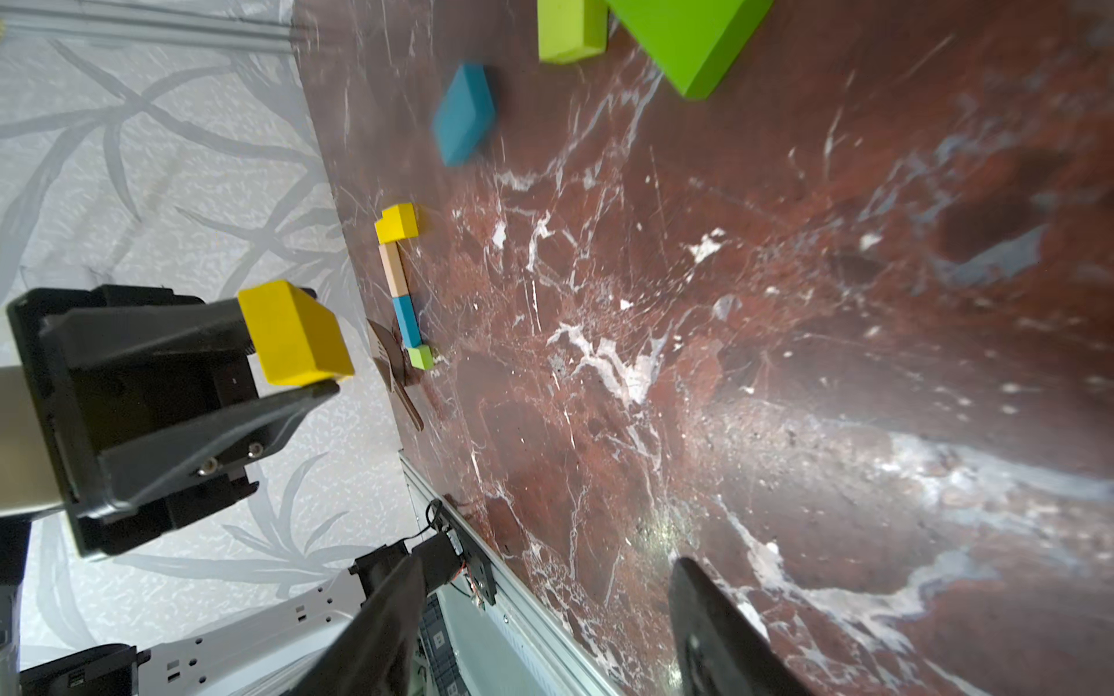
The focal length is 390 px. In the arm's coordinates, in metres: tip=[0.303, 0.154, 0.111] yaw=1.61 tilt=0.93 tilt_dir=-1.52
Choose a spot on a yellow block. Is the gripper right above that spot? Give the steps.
Yellow block: pixel (292, 327)
Where the gripper would land: (767, 410)
Gap right in the picture ≈ -0.094 m
Gap up in the picture ≈ 0.037 m
Picture right, in the arm's axes = (cos(yaw), sin(yaw)) = (cos(1.61), sin(1.61)) = (-0.039, 0.999)
Picture up, in the arm's axes = (-sin(yaw), cos(yaw)) = (-0.999, -0.039)
Move = gap right × picture right + gap up × picture up = -0.094 × (-0.039, 0.999) + 0.037 × (-0.999, -0.039) = (-0.033, -0.095) m
Target = tip + move = (0.303, 0.154) + (-0.033, -0.095) = (0.270, 0.059) m
Distance to move = √((-0.033)² + (-0.095)²) = 0.101 m
Lined up (within 0.02 m)? 0.101 ≥ 0.02, so no
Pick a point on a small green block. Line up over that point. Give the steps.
Small green block: pixel (419, 354)
Where the gripper would land: (767, 410)
Gap right in the picture ≈ -0.372 m
Gap up in the picture ≈ -0.129 m, ignoring height (the point only appears above the landing spot because of the viewpoint)
Picture right, in the arm's axes = (cos(yaw), sin(yaw)) = (cos(1.61), sin(1.61)) = (-0.039, 0.999)
Picture up, in the arm's axes = (-sin(yaw), cos(yaw)) = (-0.999, -0.039)
Move = gap right × picture right + gap up × picture up = -0.372 × (-0.039, 0.999) + (-0.129) × (-0.999, -0.039) = (0.143, -0.367) m
Target = tip + move = (0.303, 0.154) + (0.143, -0.367) = (0.446, -0.213) m
Distance to move = √(0.143² + (-0.367)²) = 0.394 m
Lined up already (within 0.02 m)? 0.394 ≥ 0.02, so no
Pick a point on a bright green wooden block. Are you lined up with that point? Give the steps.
Bright green wooden block: pixel (570, 37)
Where the gripper would land: (767, 410)
Gap right in the picture ≈ -0.103 m
Gap up in the picture ≈ 0.122 m
Picture right, in the arm's axes = (cos(yaw), sin(yaw)) = (cos(1.61), sin(1.61)) = (-0.039, 0.999)
Picture up, in the arm's axes = (-sin(yaw), cos(yaw)) = (-0.999, -0.039)
Move = gap right × picture right + gap up × picture up = -0.103 × (-0.039, 0.999) + 0.122 × (-0.999, -0.039) = (-0.118, -0.108) m
Target = tip + move = (0.303, 0.154) + (-0.118, -0.108) = (0.185, 0.046) m
Distance to move = √((-0.118)² + (-0.108)²) = 0.160 m
Lined up (within 0.02 m)? 0.160 ≥ 0.02, so no
